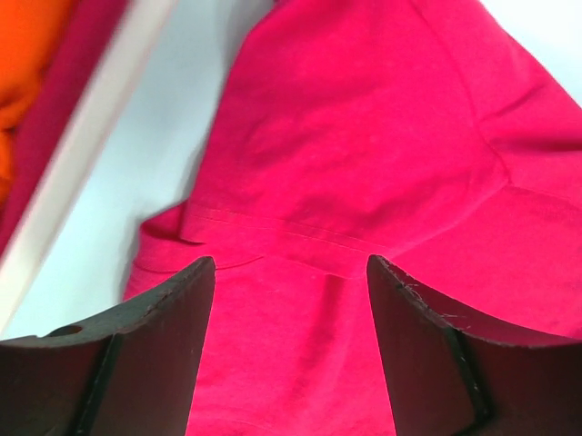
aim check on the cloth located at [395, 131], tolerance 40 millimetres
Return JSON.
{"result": false}
